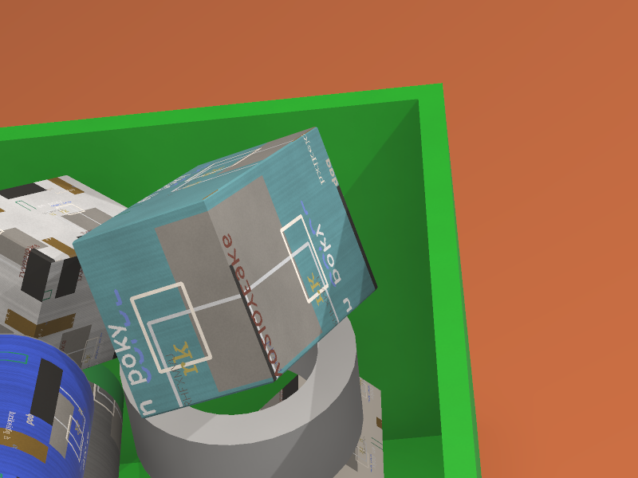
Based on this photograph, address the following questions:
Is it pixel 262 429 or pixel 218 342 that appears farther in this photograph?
pixel 262 429

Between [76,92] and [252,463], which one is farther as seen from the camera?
[76,92]

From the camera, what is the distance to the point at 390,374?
3.818 ft

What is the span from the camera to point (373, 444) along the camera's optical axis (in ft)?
3.57

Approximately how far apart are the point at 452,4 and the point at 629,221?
298 millimetres

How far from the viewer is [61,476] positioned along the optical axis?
90.5 cm

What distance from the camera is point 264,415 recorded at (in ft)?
3.29

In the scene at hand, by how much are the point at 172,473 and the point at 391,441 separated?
19.9 cm

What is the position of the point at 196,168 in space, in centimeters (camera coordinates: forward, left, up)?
(103.6, 5.8, 3.3)

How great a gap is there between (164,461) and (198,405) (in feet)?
0.52

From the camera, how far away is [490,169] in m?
1.39

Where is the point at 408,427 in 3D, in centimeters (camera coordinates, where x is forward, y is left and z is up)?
(118.6, -4.9, -10.2)

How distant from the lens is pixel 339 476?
1.05 metres

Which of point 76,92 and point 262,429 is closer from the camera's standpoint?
point 262,429

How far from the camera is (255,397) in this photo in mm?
1174

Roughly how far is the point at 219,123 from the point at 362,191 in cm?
8.1

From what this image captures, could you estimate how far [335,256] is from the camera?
100.0cm
